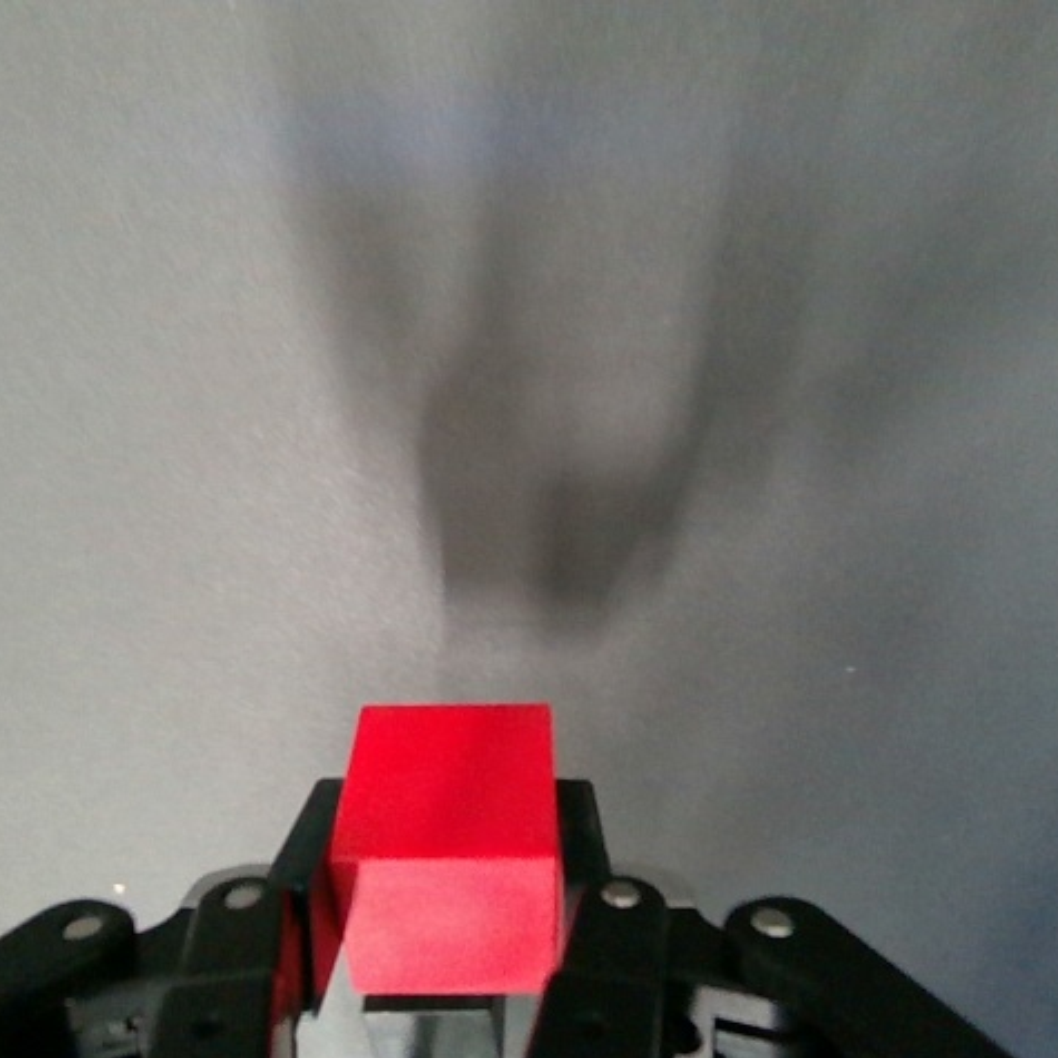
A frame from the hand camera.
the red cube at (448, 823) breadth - 3 cm.
